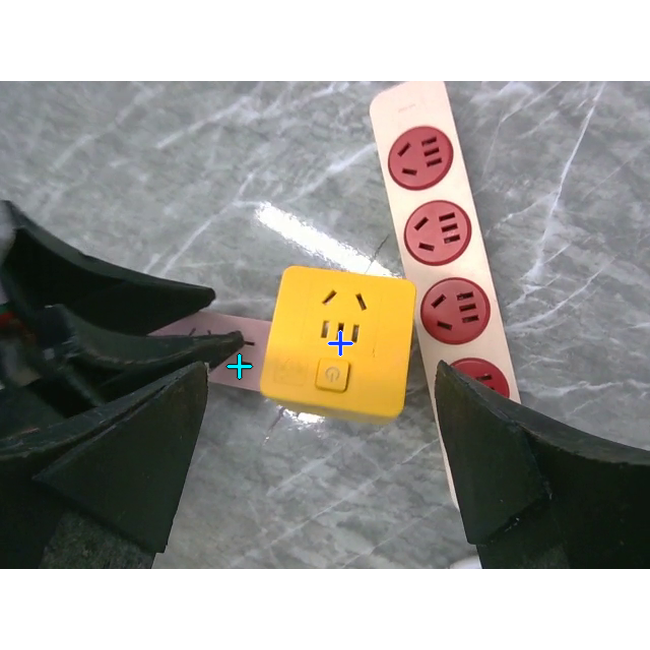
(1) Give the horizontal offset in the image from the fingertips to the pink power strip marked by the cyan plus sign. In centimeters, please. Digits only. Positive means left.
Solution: 5.4
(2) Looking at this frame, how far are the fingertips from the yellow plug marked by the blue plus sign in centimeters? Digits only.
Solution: 2.2
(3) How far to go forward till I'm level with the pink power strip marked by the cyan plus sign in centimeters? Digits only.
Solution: 5.9
